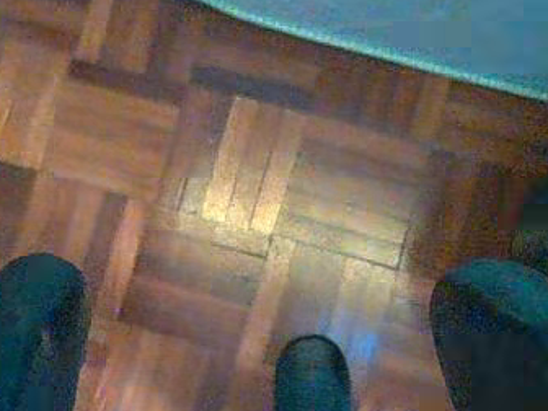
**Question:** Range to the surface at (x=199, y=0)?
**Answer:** approx. 0.655 m

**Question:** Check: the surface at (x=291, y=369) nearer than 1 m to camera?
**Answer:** yes

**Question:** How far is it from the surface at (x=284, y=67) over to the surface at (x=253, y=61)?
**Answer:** approx. 0.031 m

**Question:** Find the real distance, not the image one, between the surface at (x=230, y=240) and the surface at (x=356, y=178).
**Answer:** approx. 0.133 m

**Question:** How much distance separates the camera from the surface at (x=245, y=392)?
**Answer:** approx. 0.614 m

